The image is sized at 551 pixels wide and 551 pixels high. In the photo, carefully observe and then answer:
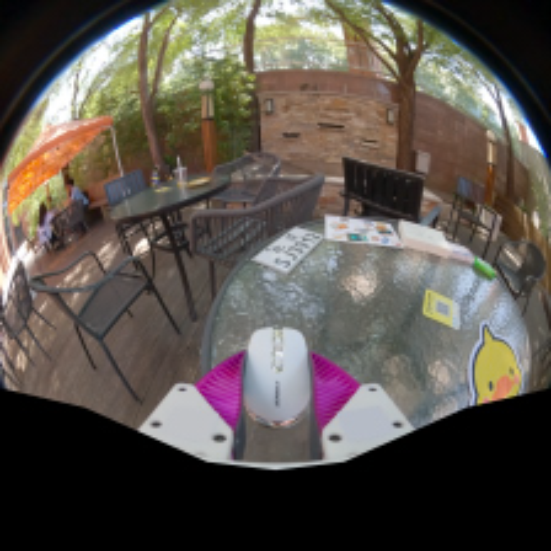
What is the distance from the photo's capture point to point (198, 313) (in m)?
1.33

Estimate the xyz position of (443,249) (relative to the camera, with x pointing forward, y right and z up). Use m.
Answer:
(0.443, 0.453, 0.068)

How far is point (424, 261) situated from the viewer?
1.423 feet

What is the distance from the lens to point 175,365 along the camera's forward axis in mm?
1017

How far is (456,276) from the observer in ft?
1.26

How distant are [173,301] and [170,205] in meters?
0.79

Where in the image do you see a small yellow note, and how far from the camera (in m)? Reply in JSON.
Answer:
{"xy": [439, 308], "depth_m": 0.314}

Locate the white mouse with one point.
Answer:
(279, 375)

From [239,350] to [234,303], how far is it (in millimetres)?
92

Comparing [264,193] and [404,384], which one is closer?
[404,384]

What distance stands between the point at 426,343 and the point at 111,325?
106.3 centimetres

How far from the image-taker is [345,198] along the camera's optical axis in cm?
120.2

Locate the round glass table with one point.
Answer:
(370, 308)

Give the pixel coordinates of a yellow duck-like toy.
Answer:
[498,370]

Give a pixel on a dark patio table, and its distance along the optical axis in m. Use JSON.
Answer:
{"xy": [168, 198], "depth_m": 0.966}

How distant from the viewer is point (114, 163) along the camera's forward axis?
3470 millimetres

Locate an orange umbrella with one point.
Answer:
(55,153)

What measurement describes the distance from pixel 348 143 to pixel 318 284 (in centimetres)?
398.4

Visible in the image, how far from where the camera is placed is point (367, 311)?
0.33 metres

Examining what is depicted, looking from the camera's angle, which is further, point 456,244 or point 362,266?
point 456,244

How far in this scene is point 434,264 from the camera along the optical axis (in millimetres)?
425

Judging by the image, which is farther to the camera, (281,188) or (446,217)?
(446,217)

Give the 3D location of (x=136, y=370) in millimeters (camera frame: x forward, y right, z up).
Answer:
(957, -809, -554)
